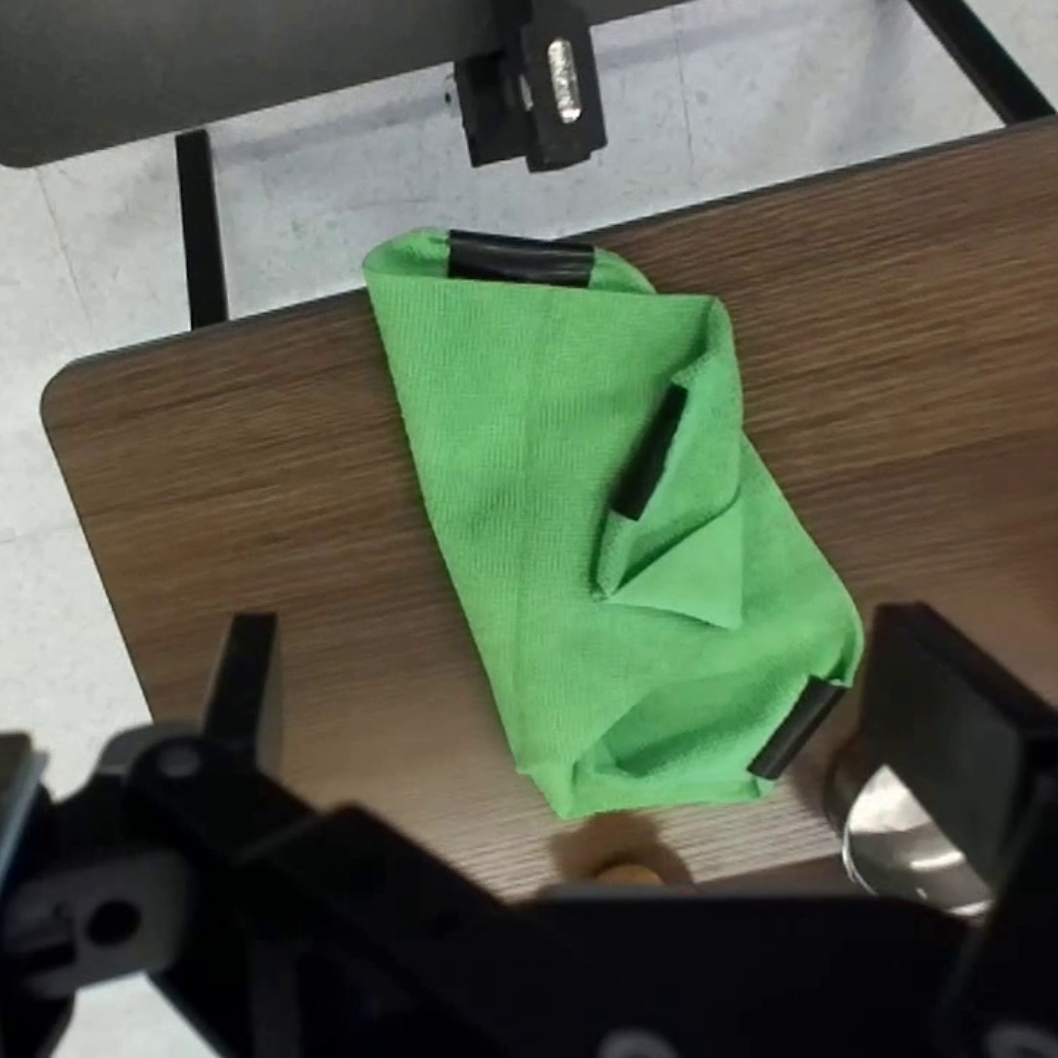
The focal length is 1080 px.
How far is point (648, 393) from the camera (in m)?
0.366
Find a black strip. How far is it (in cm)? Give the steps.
Position in the image: (504, 259)
Edges: (448, 254), (592, 264)
Apparent span = sqrt((592 - 448)**2 + (264 - 254)**2) = 144 px
True span ~ 4.7 cm
Distance = focal length * true span / apparent span = 1080 * 4.7 / 144 = 35.2 cm
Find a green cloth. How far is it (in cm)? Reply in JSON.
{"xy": [661, 622], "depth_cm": 39.4}
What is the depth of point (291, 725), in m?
0.439
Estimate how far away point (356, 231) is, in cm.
104.0
